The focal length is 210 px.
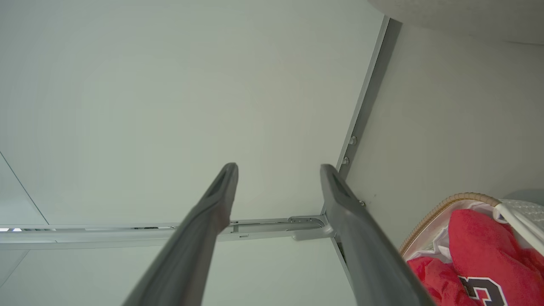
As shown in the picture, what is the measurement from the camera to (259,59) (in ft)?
1.965

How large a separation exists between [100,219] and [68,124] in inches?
16.62

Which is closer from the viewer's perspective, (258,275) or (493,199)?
(493,199)

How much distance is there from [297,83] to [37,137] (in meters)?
0.800

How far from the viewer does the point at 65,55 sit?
0.505 metres

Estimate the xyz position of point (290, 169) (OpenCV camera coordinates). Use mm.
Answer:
(77, 68, 827)

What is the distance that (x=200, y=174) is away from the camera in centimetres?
77.5

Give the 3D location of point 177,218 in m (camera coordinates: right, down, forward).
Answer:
(-0.393, 0.279, 0.874)

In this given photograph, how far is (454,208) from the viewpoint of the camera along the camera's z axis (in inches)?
12.90

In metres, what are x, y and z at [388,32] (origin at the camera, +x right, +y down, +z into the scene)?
(0.381, -0.390, 0.669)

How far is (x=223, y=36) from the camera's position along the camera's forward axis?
0.556m

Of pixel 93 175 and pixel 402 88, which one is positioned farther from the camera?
pixel 93 175

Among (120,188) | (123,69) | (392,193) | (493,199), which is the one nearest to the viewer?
(493,199)

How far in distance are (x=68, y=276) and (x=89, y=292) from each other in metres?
0.102

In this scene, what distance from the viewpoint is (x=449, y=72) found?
1.542 ft

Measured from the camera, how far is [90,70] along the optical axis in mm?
535

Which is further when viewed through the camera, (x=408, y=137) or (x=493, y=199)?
(x=408, y=137)

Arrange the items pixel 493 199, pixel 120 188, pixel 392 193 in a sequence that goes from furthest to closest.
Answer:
pixel 120 188 > pixel 392 193 > pixel 493 199

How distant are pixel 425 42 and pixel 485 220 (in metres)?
0.463

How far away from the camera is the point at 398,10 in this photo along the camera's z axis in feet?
0.892

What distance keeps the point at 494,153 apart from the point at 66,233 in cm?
127.2

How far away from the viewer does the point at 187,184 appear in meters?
0.788

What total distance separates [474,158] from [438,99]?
16.4 cm
